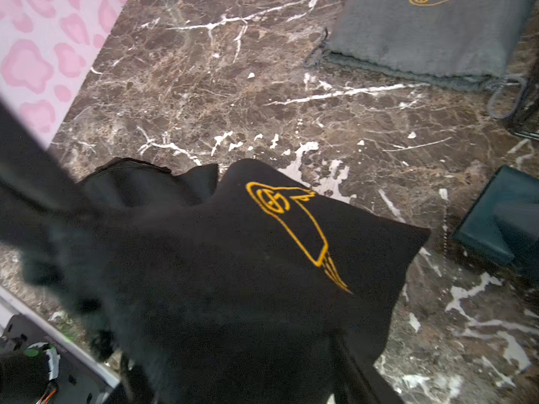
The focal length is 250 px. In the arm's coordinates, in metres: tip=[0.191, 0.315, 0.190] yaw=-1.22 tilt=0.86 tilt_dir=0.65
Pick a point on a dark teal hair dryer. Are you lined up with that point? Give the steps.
Dark teal hair dryer: pixel (534, 230)
Spot straight below the gripper: (308, 316)
Gap right in the picture ~ 0.172 m
Gap up in the picture ~ 0.060 m
Picture right, in the arm's axes = (cos(yaw), sin(yaw)) = (cos(-1.22), sin(-1.22)) = (0.344, -0.939)
Picture up, in the arm's axes = (-sin(yaw), cos(yaw)) = (0.939, 0.344)
Move = gap right * picture right + gap up * picture up = 0.172 * (0.344, -0.939) + 0.060 * (0.939, 0.344) = (0.116, -0.141) m
Goal = tip + move = (0.191, 0.315) + (0.116, -0.141) = (0.307, 0.174) m
Length of the move = sqrt(0.116**2 + (-0.141)**2) = 0.183 m
Lined up (within 0.02 m)? 0.183 >= 0.02, so no
